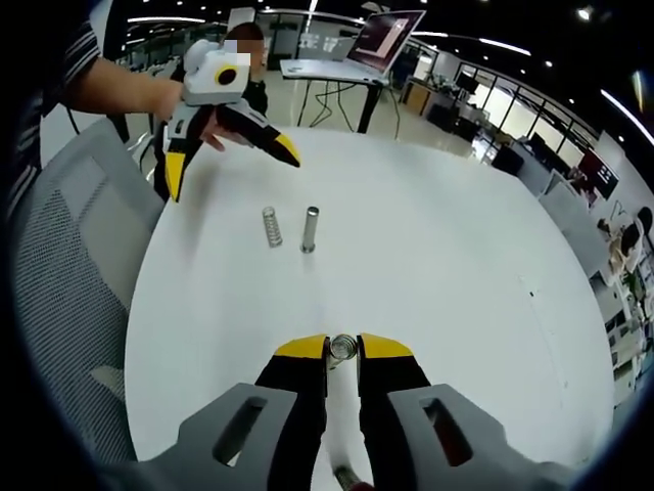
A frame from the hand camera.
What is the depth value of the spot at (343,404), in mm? Its depth is about 142 millimetres.
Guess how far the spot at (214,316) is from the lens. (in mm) It's about 169 millimetres away.
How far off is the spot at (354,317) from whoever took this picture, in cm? About 19.8 centimetres from the camera.
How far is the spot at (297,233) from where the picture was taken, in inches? I'd say 10.0 inches.
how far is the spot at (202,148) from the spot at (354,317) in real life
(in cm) approx 42.2 centimetres
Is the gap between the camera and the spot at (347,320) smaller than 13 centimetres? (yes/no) No.
